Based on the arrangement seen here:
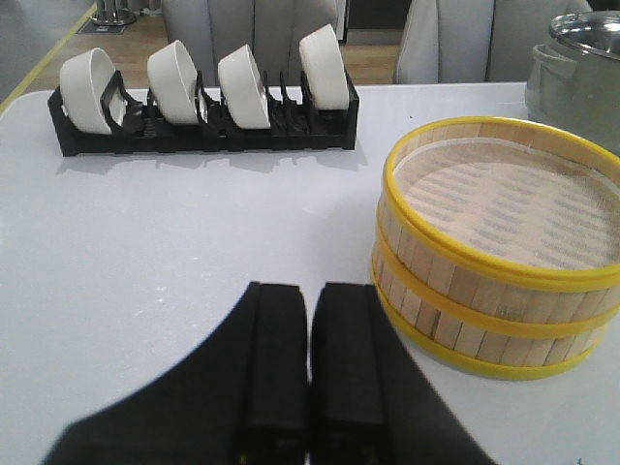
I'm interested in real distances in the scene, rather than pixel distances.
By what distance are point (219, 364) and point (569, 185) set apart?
451mm

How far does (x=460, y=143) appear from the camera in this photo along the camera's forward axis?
48.7cm

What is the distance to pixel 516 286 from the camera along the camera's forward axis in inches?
12.92

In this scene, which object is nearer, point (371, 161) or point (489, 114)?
point (371, 161)

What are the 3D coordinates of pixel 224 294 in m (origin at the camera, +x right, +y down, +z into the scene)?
(-0.083, 0.080, 0.457)

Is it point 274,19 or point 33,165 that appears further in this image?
point 274,19

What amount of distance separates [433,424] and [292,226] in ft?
1.567

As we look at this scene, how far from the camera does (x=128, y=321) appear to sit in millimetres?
428

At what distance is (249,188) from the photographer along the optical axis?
23.78 inches

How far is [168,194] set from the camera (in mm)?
587

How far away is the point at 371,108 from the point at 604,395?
54.2 centimetres

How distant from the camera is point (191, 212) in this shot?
1.834 ft

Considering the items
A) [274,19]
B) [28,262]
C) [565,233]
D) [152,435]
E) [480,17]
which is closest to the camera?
[152,435]

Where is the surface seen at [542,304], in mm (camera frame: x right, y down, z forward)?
(163, 66, 336)

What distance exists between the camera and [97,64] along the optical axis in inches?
24.95

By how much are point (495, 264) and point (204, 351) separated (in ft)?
0.925

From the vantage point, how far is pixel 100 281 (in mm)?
465

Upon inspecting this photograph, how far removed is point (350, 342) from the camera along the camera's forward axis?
9.1 centimetres

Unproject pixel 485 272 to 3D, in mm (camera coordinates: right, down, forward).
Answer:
(121, 43, 331)

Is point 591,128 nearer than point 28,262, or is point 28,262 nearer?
point 28,262

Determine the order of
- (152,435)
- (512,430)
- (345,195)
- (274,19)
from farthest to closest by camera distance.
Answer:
(274,19) → (345,195) → (512,430) → (152,435)

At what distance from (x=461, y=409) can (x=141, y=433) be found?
0.363 meters

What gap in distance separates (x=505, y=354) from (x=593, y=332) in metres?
0.069
